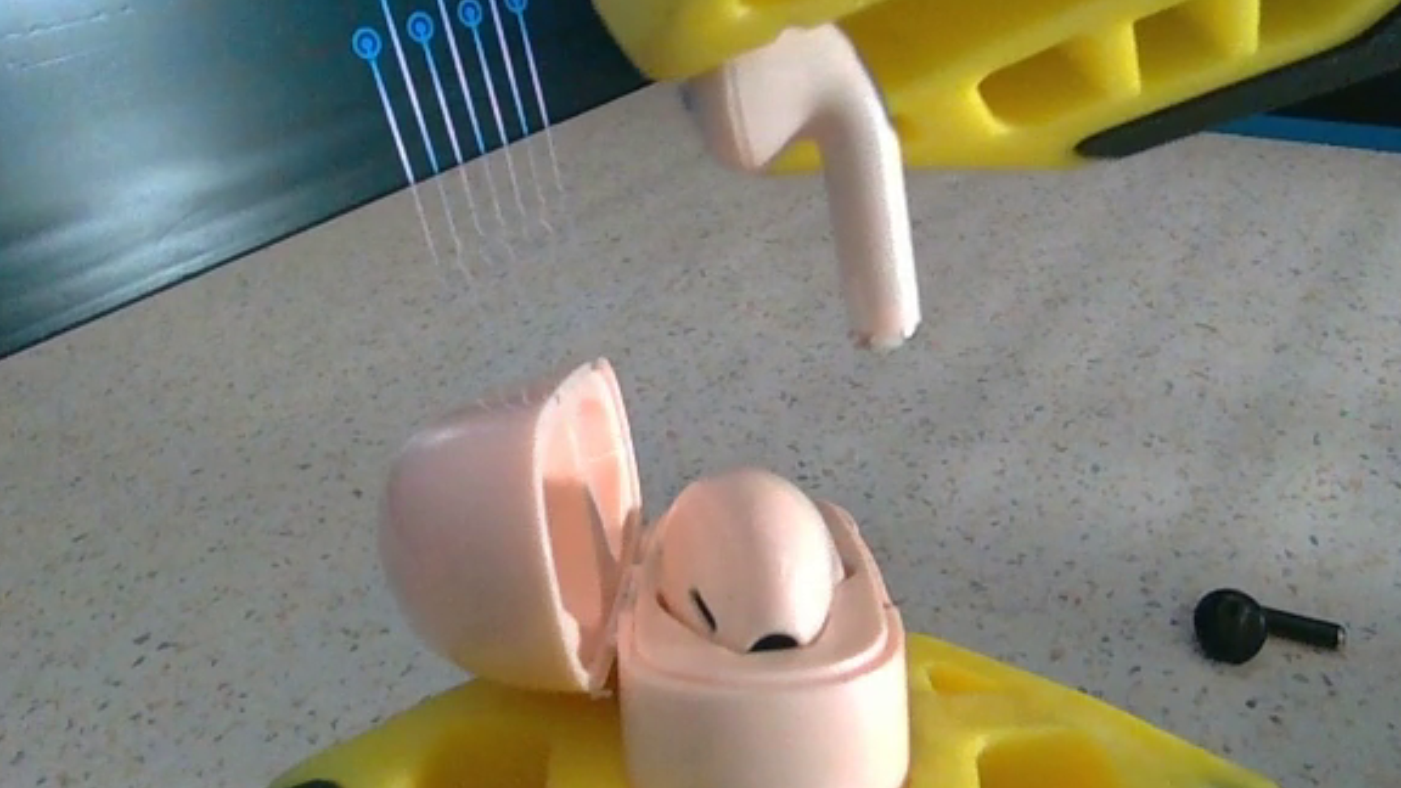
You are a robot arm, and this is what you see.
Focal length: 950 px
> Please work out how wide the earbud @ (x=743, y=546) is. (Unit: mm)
Approximately 13 millimetres
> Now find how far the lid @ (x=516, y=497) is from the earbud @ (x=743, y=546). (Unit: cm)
Approximately 1.6 centimetres
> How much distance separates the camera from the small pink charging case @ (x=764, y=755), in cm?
Approximately 5.7 centimetres
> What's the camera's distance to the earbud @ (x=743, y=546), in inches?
Approximately 2.5 inches
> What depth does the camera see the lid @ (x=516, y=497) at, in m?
Approximately 0.059 metres
